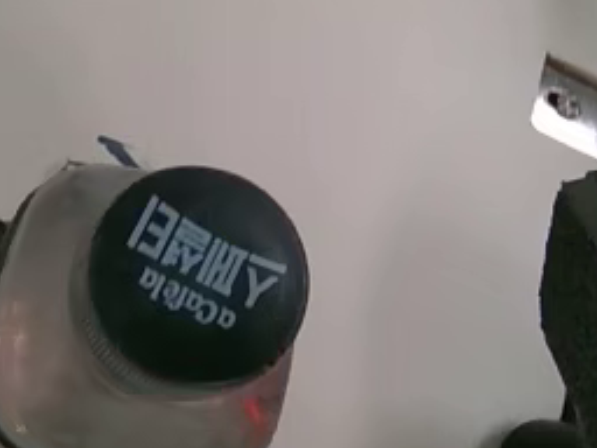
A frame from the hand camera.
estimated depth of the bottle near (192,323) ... 0.151 metres
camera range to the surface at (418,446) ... 0.337 metres
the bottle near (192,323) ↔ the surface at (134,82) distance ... 0.197 metres
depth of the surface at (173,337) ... 0.149 metres
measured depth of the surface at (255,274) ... 0.157 metres
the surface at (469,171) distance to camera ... 0.372 metres
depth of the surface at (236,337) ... 0.153 metres
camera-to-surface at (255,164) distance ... 0.340 metres
